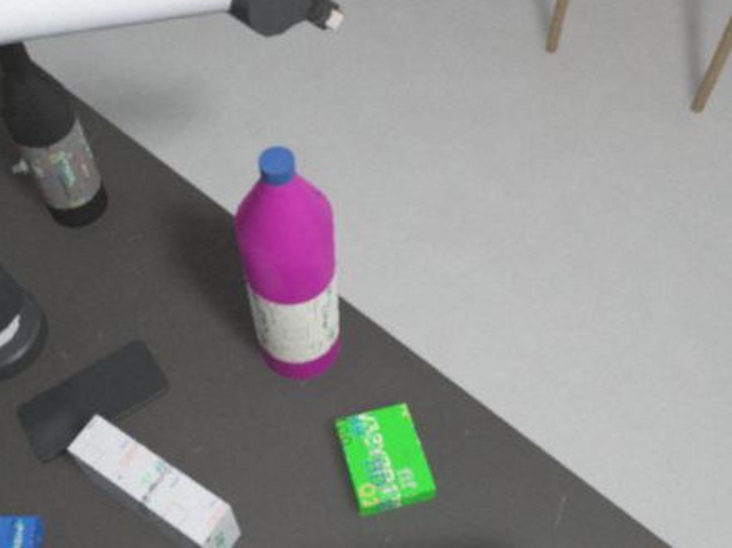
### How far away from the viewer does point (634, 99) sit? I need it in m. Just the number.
2.2

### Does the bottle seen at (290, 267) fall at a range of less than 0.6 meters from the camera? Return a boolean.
False

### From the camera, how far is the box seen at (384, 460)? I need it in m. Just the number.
0.8

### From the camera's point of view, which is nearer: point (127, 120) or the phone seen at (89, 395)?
phone seen at (89, 395)

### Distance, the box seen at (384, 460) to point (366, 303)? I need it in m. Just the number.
1.0

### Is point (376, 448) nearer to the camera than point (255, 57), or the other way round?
point (376, 448)

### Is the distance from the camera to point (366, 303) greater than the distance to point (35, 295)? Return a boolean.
True

